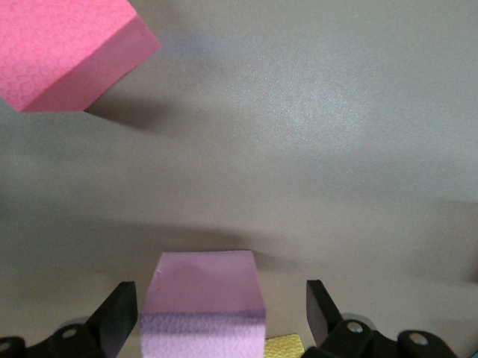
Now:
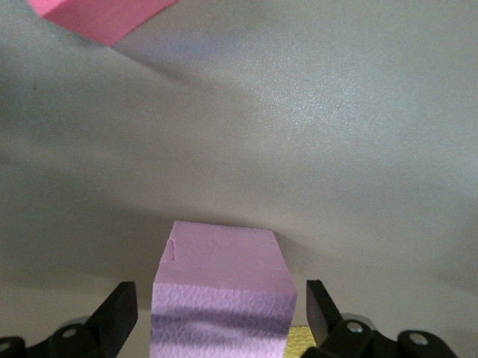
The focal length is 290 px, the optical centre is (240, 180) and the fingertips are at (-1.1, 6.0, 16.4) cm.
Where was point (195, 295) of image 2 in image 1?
[177, 320]
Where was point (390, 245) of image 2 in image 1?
[363, 246]
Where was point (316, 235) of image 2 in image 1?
[296, 240]
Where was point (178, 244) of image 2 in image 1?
[163, 274]
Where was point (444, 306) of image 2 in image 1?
[421, 299]
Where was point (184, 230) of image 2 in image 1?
[169, 260]
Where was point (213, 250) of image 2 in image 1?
[195, 277]
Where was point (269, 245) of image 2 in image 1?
[247, 265]
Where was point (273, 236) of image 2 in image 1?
[252, 256]
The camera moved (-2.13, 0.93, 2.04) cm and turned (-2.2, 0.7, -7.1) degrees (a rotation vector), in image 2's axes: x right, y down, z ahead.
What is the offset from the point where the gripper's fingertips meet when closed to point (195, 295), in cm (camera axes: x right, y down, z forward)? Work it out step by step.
Same point in image 1: (177, 320)
Lens distortion: small
Without the rotation = (177, 320) rotated by (2.2, -0.7, 7.1) degrees = (158, 298)
Shift in x = 158 - 195 = -37 px
Pixels from centre = 158 - 240 = -82 px
Depth = (focal length × move right - pixels from centre × move ahead) / shift = (290 × (-2.13) - (-82) × 2.04) / (-37) = (-617.7 - (-167.28)) / (-37) = -450.42 / (-37) = 12.2 cm
Right of the camera = (x - centre x) × depth / focal length = (195 - 240) × 12.2 / 290 = -1.9 cm
Down from the camera = (y - centre y) × depth / focal length = (295 - 180) × 12.2 / 290 = 4.8 cm
From the fingertips = (right, down, depth) - fingertips = (-1.9, 4.8, 12.2) - (-1.1, 6.0, 16.4) = (-0.8, -1.2, -4.2) cm
If I closed now, would that point be between the fingertips? maybe
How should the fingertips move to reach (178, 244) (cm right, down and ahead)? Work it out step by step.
Same point in image 1: (163, 274)
Lens distortion: small
Without the rotation = (163, 274) rotated by (2.2, -0.7, 7.1) degrees = (150, 252)
Shift in x = 150 - 178 = -28 px
Pixels from centre = 150 - 240 = -90 px
Depth = (focal length × move right - pixels from centre × move ahead) / shift = (290 × (-2.13) - (-90) × 2.04) / (-28) = (-617.7 - (-183.6)) / (-28) = -434.1 / (-28) = 15.5 cm
Right of the camera = (x - centre x) × depth / focal length = (178 - 240) × 15.5 / 290 = -3.3 cm
Down from the camera = (y - centre y) × depth / focal length = (244 - 180) × 15.5 / 290 = 3.4 cm
From the fingertips = (right, down, depth) - fingertips = (-3.3, 3.4, 15.5) - (-1.1, 6.0, 16.4) = (-2.2, -2.6, -0.9) cm
If I closed now, would that point be between the fingertips? no
